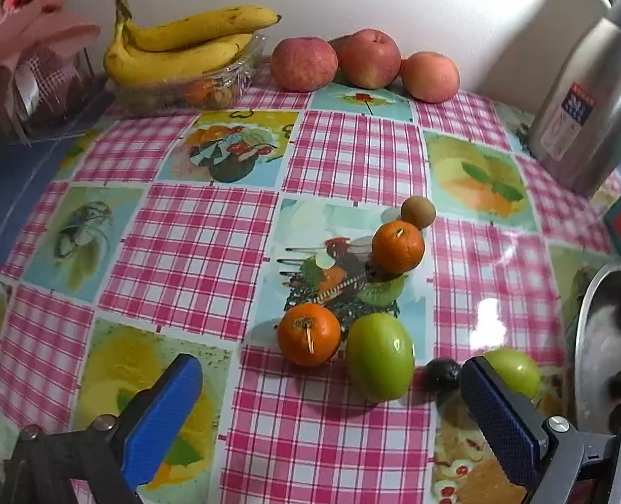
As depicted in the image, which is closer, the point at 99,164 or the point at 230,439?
the point at 230,439

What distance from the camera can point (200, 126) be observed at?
29.9 cm

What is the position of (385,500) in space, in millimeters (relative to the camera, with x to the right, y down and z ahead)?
(42, 146, 136)

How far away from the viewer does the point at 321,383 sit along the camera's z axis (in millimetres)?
176

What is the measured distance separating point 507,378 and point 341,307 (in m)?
0.116

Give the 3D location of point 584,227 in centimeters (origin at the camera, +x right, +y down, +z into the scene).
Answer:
(29.9, -3.1, 24.3)

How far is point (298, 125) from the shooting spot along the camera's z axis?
29.5 centimetres

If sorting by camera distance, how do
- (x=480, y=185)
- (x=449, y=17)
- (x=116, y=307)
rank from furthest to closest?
1. (x=449, y=17)
2. (x=480, y=185)
3. (x=116, y=307)

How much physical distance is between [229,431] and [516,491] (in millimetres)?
198

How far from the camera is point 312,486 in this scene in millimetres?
142

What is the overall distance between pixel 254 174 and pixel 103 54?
0.417 metres

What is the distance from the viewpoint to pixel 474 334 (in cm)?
19.0

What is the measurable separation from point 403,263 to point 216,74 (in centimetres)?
25.5

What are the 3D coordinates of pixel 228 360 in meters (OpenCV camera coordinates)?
(-0.052, 0.068, 0.182)

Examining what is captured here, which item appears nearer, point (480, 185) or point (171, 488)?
point (171, 488)

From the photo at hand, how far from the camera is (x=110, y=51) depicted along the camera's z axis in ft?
0.840

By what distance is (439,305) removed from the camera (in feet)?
0.660

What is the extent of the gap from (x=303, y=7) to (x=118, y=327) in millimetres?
405

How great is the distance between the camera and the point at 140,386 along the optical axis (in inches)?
6.65

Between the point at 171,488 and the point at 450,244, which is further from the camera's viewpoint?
the point at 450,244

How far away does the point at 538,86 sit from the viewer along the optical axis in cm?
31.9

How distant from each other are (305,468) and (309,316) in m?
0.092

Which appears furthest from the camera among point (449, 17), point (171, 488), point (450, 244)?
point (449, 17)
